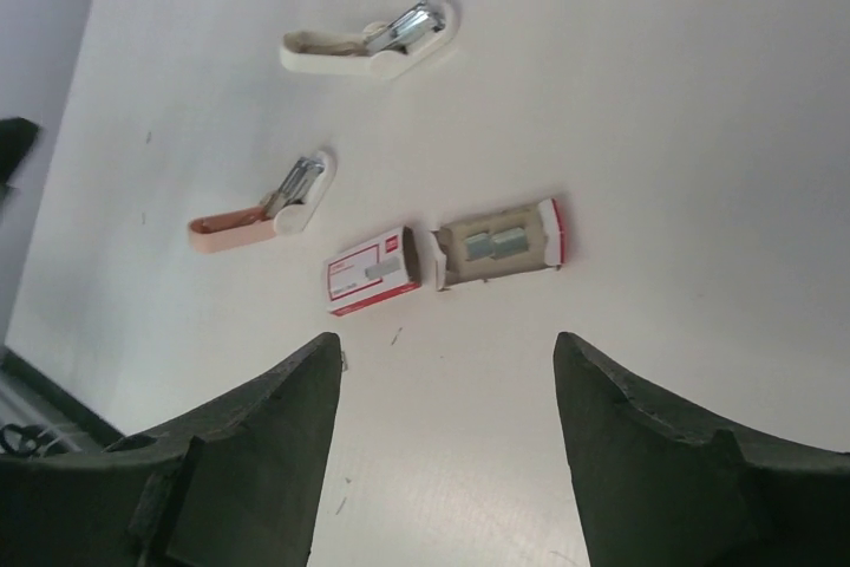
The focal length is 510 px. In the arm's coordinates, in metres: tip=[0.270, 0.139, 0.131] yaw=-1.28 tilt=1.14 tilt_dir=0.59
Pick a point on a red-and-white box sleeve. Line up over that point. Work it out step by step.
Red-and-white box sleeve: pixel (371, 272)
Where the gripper would land: (585, 350)
Error right in the image: about -0.126 m
Error up in the image: about 0.049 m
Image right, in the arm's axes = (cos(yaw), sin(yaw)) = (cos(-1.28), sin(-1.28)) = (0.287, -0.958)
Image up, in the arm's axes = (-sin(yaw), cos(yaw)) = (0.958, 0.287)
Move = error right * image right + error up * image up = -0.126 * (0.287, -0.958) + 0.049 * (0.958, 0.287) = (0.011, 0.135) m
Target = tip + move = (0.270, 0.139) + (0.011, 0.135) = (0.281, 0.274) m
Distance to move = sqrt(0.011^2 + 0.135^2) = 0.135 m
Lined up already (within 0.02 m)? 0.135 >= 0.02, so no
